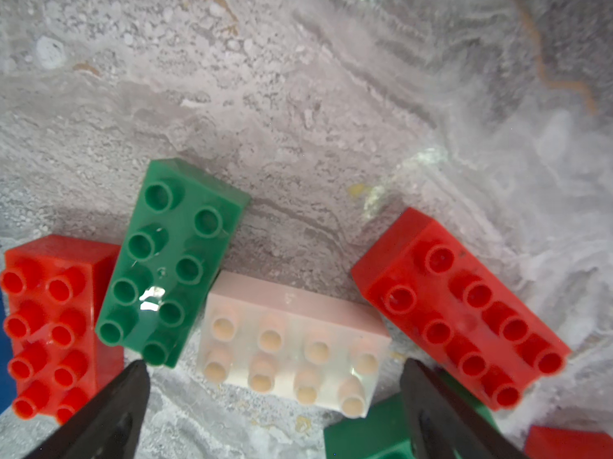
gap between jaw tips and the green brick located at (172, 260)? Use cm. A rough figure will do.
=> roughly 5cm
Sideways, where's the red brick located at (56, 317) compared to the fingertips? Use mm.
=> left by 78mm
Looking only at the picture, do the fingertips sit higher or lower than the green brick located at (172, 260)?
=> lower
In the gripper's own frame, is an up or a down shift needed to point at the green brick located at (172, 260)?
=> up
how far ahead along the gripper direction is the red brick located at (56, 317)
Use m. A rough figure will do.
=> roughly 0.01m
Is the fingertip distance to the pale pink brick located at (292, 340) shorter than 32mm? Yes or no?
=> yes
